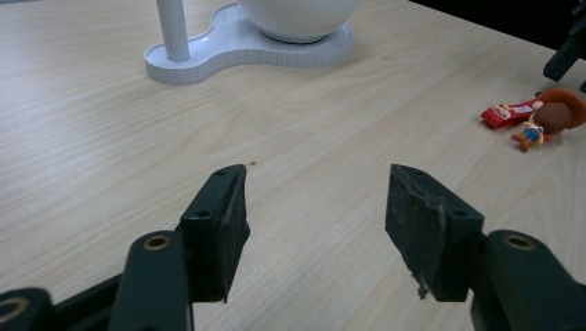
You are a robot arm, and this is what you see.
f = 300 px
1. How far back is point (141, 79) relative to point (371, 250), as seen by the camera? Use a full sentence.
Point (141, 79) is farther from the camera than point (371, 250) by 3.8 inches.
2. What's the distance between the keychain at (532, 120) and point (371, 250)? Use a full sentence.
The distance of the keychain at (532, 120) from point (371, 250) is about 8.0 inches.
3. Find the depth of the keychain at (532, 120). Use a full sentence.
The range from the camera to the keychain at (532, 120) is 10.0 inches.
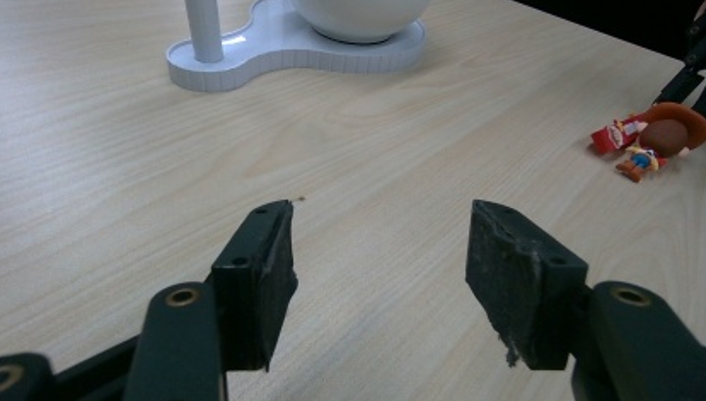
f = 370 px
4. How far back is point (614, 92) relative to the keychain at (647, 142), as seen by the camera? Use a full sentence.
Point (614, 92) is farther from the camera than the keychain at (647, 142) by 3.6 inches.
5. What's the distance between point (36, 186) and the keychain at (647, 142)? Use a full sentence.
The distance of point (36, 186) from the keychain at (647, 142) is about 14.5 inches.
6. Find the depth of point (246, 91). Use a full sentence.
The range from the camera to point (246, 91) is 10.5 inches.
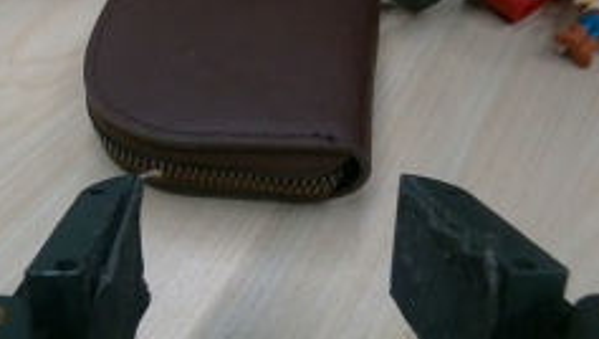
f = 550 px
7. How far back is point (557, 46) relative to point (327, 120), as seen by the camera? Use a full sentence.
Point (557, 46) is farther from the camera than point (327, 120) by 2.9 inches.
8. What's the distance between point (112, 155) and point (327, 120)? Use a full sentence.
The distance of point (112, 155) from point (327, 120) is about 2.5 inches.
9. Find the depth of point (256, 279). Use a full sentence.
The range from the camera to point (256, 279) is 5.8 inches.
